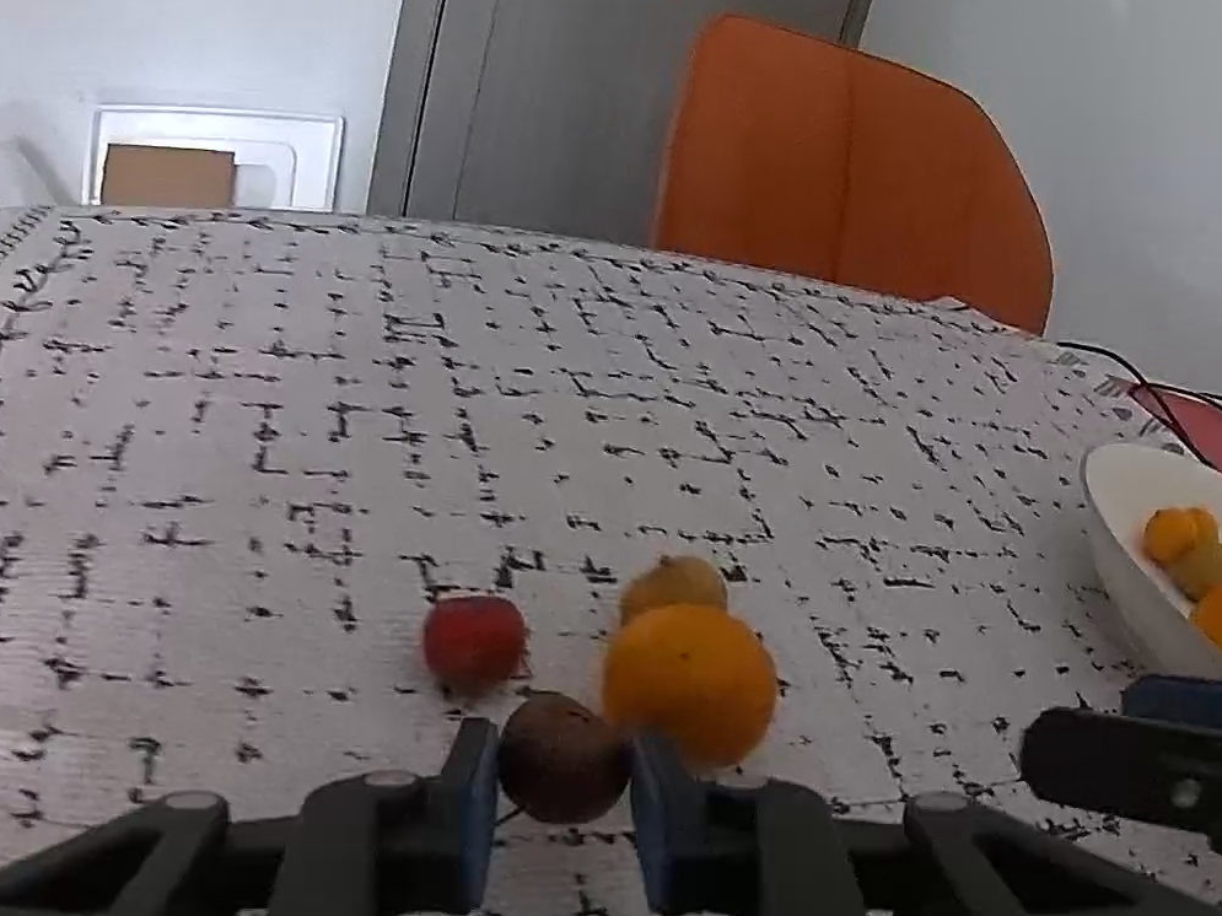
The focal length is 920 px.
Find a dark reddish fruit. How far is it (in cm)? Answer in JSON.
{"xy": [472, 637], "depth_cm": 20.1}
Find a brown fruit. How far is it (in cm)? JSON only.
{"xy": [1209, 565], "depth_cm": 31.1}
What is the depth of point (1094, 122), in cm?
105.5
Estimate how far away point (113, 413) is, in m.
0.265
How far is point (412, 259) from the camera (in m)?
0.422
